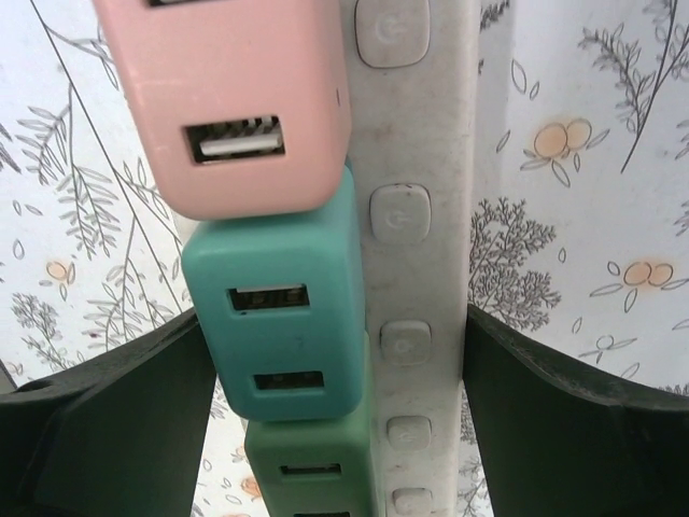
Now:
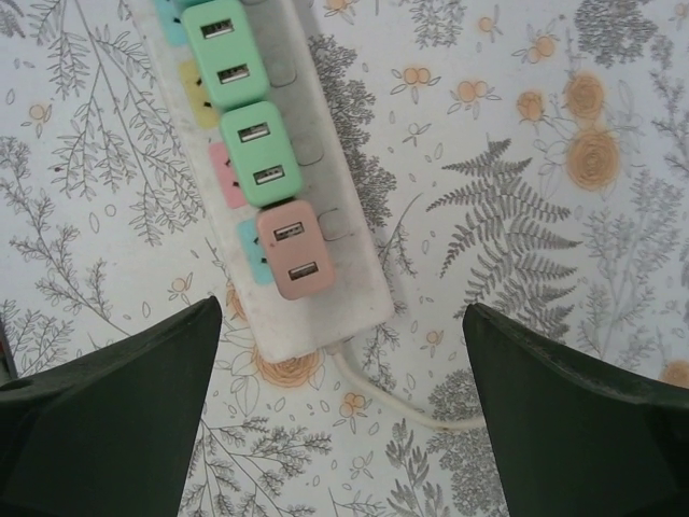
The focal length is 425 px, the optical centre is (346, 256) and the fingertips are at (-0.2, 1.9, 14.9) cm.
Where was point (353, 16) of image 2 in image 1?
[575, 171]
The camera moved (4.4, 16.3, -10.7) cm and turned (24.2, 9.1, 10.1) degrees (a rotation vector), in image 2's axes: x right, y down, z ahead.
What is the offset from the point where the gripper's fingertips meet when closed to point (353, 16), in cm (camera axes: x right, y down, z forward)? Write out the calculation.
In image 1: (575, 171)
Lens distortion: small
With the camera's turn undone = (575, 171) rotated by (-24.2, -9.1, -10.1) degrees = (490, 322)
Shift in y = 322 - 16 = 306 px
Pixels from centre = 322 - 256 = 66 px
Depth = (focal length × move down - pixels from centre × move ahead) / shift = (425 × 16.3 - 66 × (-10.7)) / 306 = (6927.5 - (-706.2)) / 306 = 7633.7 / 306 = 24.9 cm
Right of the camera ≈ 0.4 cm
Down from the camera ≈ -14.2 cm
From the fingertips = (right, down, depth) - fingertips = (0.4, -14.2, 24.9) - (-0.2, 1.9, 14.9) = (0.6, -16.1, 10.0) cm
Between the fingers? no
